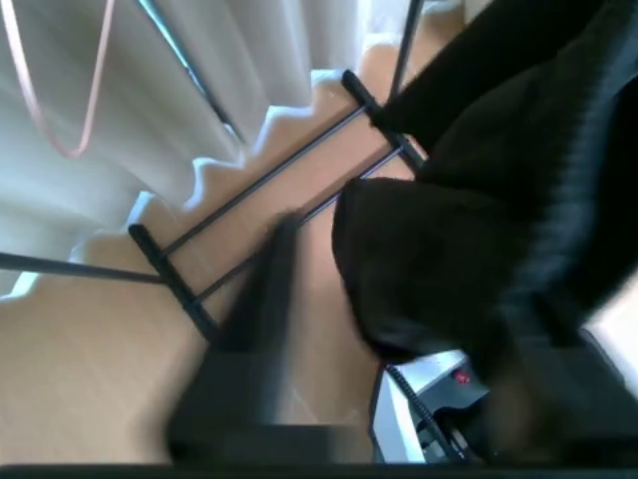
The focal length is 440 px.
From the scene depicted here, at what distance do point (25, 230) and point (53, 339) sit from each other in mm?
363

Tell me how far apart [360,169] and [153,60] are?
2.148 ft

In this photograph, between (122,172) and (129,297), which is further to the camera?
(129,297)

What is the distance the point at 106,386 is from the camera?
48.21 inches

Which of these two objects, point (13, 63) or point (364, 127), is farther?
point (364, 127)

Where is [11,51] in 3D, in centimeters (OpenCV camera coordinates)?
(-40.6, -25.0, 60.1)

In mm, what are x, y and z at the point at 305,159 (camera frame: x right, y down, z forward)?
(-38, -237, 1281)

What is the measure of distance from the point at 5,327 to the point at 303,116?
40.93 inches

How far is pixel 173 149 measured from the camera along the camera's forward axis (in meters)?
1.121

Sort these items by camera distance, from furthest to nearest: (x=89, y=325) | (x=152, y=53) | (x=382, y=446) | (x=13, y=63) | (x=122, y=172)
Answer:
(x=89, y=325) → (x=122, y=172) → (x=382, y=446) → (x=152, y=53) → (x=13, y=63)

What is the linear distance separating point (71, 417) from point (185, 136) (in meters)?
0.823

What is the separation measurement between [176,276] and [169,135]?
1.288 ft

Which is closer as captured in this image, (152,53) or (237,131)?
(152,53)

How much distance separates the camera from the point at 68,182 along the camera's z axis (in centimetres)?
94.7

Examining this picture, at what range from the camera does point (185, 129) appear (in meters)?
1.061

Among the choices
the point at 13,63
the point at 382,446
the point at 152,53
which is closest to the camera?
the point at 13,63

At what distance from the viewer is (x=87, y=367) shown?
48.72 inches

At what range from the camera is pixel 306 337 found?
1.201 meters

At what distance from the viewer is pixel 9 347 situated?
126.6cm

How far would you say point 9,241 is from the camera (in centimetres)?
103.1

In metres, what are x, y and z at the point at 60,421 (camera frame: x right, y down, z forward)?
(-0.698, 0.493, 1.219)

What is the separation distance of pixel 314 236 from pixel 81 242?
0.663 m

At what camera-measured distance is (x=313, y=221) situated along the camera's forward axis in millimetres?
1251
